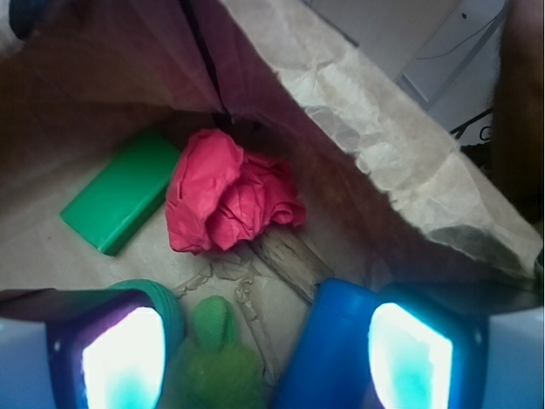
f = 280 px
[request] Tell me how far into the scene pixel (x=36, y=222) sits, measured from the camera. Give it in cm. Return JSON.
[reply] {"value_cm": 13.6}
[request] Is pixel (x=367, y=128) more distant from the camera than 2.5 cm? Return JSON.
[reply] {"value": true}
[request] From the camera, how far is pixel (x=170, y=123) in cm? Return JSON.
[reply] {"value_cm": 15.4}
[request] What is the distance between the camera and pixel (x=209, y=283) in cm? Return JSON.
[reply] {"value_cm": 14.2}
